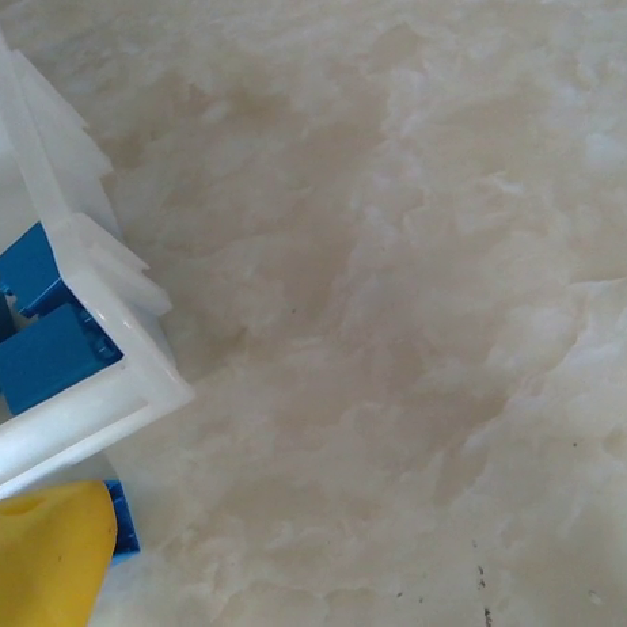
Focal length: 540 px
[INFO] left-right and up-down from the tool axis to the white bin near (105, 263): 3.8 inches left, 0.1 inches up
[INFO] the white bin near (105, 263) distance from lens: 7.5 inches
